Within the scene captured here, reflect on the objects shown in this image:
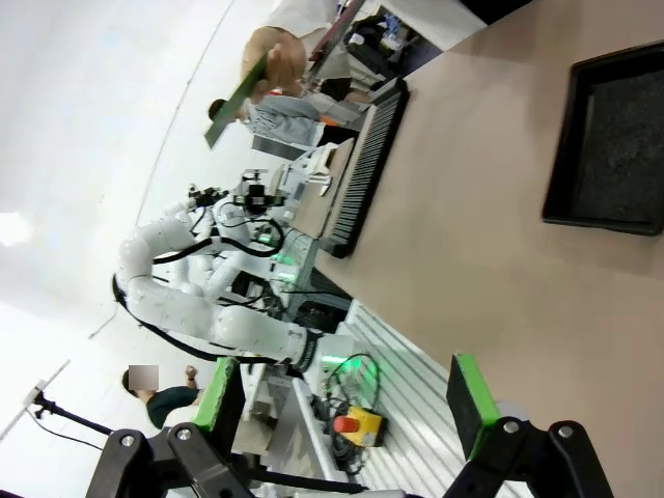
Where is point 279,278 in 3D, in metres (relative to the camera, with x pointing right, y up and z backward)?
(-0.314, -0.123, -2.155)

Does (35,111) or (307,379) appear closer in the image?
(307,379)

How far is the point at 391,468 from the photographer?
0.691 meters

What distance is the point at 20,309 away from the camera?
3.530 metres

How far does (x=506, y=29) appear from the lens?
0.518 meters

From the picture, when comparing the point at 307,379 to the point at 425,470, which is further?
the point at 307,379

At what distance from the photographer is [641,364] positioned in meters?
0.204

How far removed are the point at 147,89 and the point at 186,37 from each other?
88.5 centimetres

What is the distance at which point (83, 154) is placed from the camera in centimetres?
418.5

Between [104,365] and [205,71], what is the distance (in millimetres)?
3963

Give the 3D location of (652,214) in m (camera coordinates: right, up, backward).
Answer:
(0.252, 0.034, -0.217)

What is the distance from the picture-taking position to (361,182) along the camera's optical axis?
941 mm

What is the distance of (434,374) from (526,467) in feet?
2.170

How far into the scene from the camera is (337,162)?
2090mm

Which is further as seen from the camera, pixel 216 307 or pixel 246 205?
pixel 246 205

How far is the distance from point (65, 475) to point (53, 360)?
1.610 m

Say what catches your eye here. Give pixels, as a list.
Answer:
- PCB (233, 104)

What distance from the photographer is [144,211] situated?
4.682m
